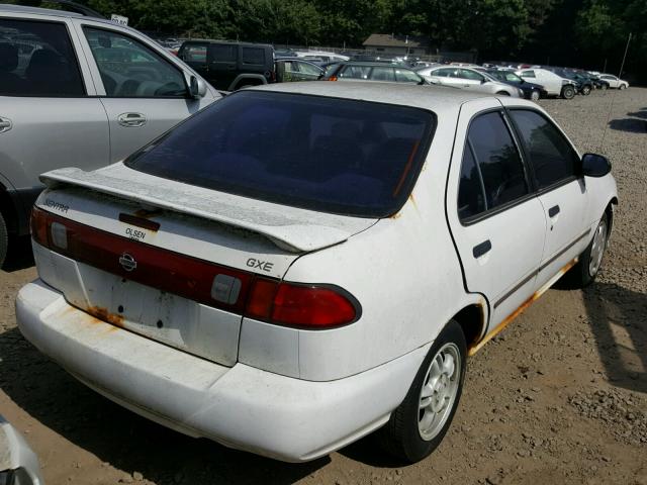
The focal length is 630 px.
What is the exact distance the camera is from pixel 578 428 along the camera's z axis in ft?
10.5

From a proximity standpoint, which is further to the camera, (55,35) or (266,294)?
(55,35)

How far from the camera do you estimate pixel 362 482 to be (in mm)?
2674

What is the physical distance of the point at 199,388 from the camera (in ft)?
7.13

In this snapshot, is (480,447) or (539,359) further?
(539,359)

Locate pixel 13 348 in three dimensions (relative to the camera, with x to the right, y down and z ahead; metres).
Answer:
(-1.74, 0.59, 3.55)

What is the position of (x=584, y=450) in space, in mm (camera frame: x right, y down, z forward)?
(1247, 992, 3025)

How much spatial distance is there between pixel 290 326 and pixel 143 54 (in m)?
3.91

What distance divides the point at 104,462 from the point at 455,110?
2.23 m

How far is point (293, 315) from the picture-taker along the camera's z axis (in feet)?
6.91

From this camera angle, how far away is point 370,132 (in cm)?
293

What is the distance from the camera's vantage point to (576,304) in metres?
4.81

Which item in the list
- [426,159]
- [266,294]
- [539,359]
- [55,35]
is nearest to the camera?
[266,294]

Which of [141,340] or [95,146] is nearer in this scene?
[141,340]

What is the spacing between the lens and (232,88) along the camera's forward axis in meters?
10.3

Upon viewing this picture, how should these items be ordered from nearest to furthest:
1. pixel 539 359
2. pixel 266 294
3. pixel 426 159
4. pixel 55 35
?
1. pixel 266 294
2. pixel 426 159
3. pixel 539 359
4. pixel 55 35

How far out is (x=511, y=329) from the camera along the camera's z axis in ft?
14.2

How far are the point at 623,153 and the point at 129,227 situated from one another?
1272 centimetres

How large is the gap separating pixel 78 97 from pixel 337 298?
11.1ft

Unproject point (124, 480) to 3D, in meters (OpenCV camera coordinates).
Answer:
(-0.81, 0.97, 2.58)

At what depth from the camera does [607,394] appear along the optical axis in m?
3.54

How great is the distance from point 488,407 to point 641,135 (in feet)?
51.3

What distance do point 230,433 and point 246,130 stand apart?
1557mm
